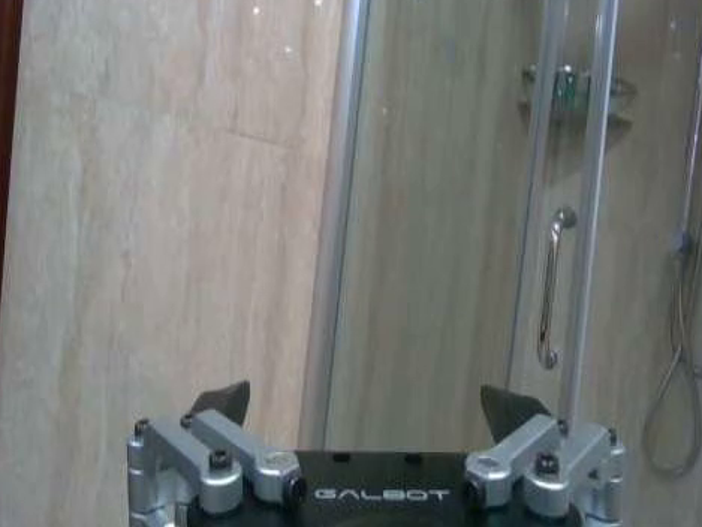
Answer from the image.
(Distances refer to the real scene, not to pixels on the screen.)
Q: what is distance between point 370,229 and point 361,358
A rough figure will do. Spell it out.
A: seventeen centimetres
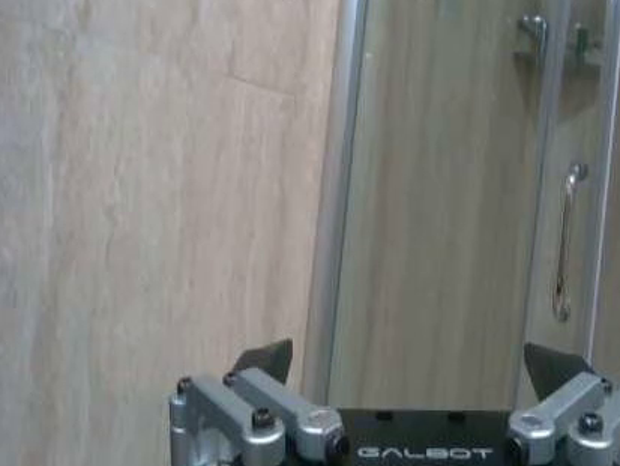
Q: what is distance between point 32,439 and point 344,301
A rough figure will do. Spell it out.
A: forty-five centimetres
